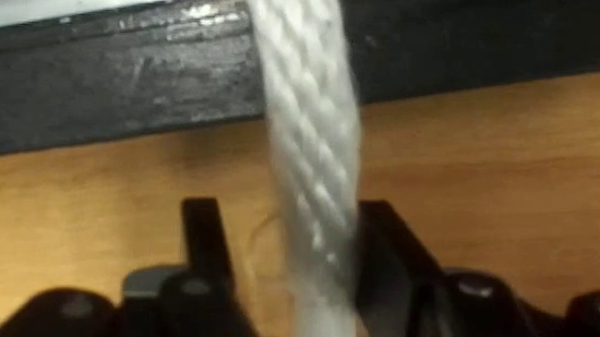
In three-dimensional space, how far apart are point (105, 211) and point (44, 34), in inches? A rough figure will do.
My estimate is 3 inches.
Work out how far point (223, 290) is from the camera's viewpoint. (Unit: inches) A rough figure will do.
Point (223, 290) sits about 5 inches away.
Distance of point (96, 89) from the lens, in inches? A rough figure will do.
Close to 6 inches.
How far into the scene is point (105, 211), counting from the camera, in inches? A rough figure will do.
Looks like 9 inches.
Point (399, 134) is further than point (442, 276) by how much, in inches? A rough figure will do.
I'd say 3 inches.
Let me know the depth of point (44, 34). (Unit: inches) A rough figure will do.
It's about 6 inches away.
How far is point (486, 45) away from point (96, 89), in inches? A rough figure will do.
About 3 inches apart.
